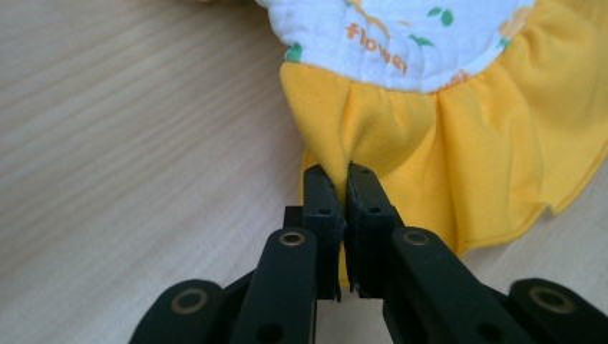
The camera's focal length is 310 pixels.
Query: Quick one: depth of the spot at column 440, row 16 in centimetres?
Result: ~15.5 cm.
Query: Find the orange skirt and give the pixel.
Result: column 430, row 144
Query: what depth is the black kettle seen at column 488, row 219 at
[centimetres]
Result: Not in this picture.
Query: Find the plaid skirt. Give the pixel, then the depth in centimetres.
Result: Plaid skirt not found.
